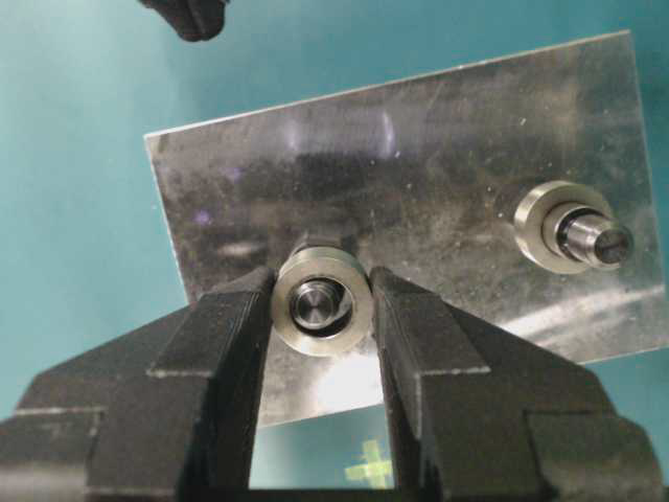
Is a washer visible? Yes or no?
yes

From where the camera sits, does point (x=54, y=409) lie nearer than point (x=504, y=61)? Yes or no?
yes

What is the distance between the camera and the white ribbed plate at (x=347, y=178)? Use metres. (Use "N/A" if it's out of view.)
N/A

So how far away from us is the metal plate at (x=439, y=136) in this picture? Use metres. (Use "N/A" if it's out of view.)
The depth of the metal plate at (x=439, y=136) is 0.206 m.

